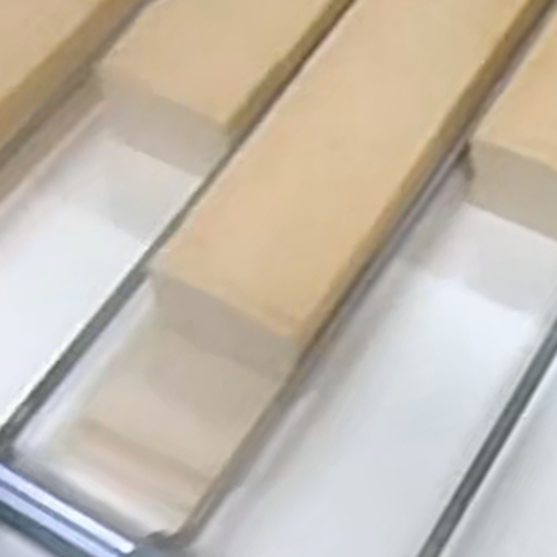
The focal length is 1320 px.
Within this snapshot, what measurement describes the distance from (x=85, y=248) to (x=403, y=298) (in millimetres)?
163

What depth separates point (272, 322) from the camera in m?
0.58

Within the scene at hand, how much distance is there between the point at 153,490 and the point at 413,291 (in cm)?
16.3

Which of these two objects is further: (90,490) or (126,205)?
(126,205)

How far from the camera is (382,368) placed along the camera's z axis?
628mm

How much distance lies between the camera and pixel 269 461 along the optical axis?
590 millimetres

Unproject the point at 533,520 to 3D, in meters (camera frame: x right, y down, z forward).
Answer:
(0.124, 0.117, 0.629)

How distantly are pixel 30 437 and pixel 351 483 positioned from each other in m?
0.14

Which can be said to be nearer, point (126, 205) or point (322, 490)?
point (322, 490)

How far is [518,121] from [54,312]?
0.24 metres

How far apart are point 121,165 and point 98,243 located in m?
0.05

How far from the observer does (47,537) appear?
0.54 m

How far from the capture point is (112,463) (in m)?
0.59

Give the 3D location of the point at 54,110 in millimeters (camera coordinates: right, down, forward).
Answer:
(-112, -84, 681)

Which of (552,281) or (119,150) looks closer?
(552,281)

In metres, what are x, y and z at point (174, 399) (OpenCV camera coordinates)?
(-0.047, 0.055, 0.600)

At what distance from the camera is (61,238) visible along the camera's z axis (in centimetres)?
67.9

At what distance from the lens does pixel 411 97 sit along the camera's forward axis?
2.108 feet

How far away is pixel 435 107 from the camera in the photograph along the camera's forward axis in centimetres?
63.4

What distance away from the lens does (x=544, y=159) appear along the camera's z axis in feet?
2.00

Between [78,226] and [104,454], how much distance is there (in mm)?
141
